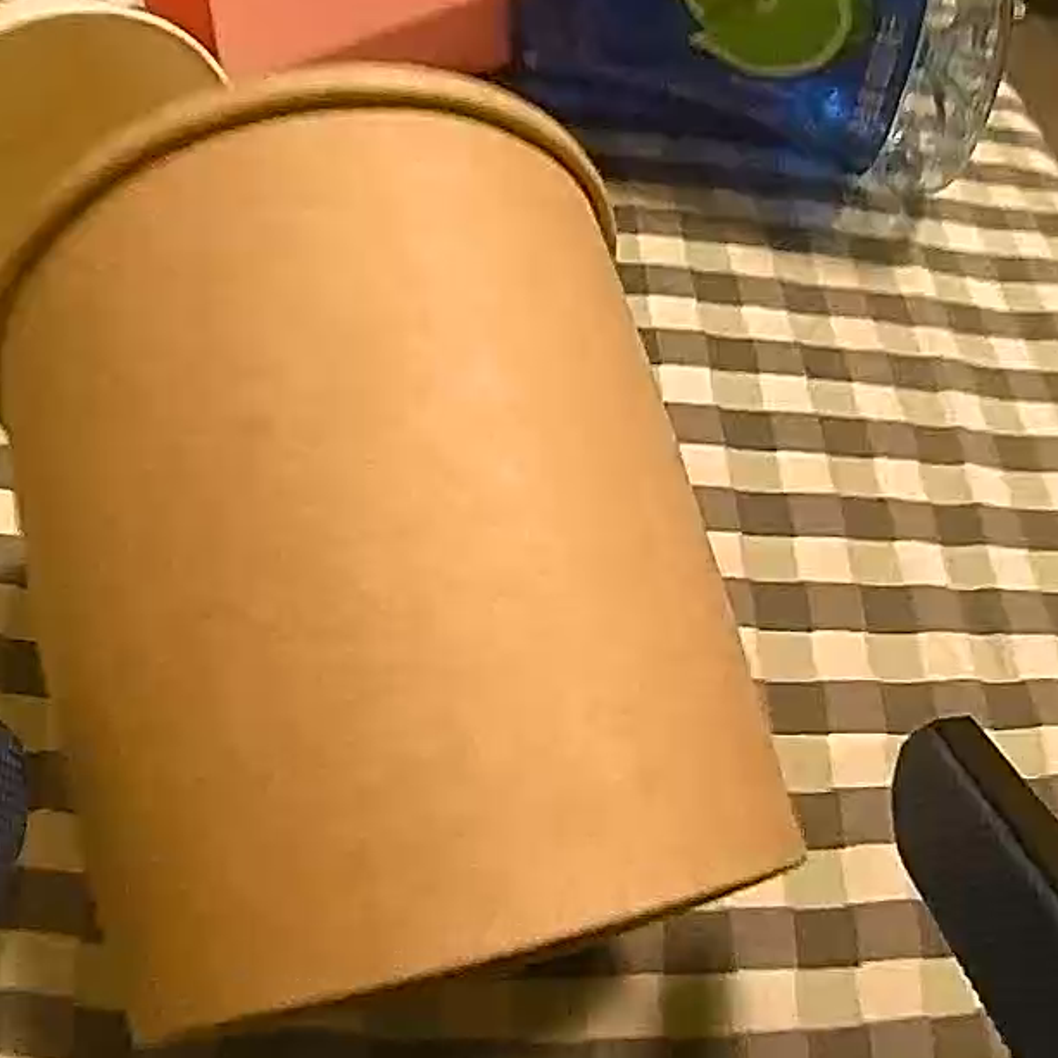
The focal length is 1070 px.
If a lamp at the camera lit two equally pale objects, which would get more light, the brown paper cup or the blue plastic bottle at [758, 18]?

the brown paper cup

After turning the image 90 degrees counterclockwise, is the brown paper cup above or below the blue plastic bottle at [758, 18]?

below

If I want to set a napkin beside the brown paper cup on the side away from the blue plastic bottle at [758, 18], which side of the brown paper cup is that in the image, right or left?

left

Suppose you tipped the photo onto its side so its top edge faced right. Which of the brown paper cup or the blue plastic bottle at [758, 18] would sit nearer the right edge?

the blue plastic bottle

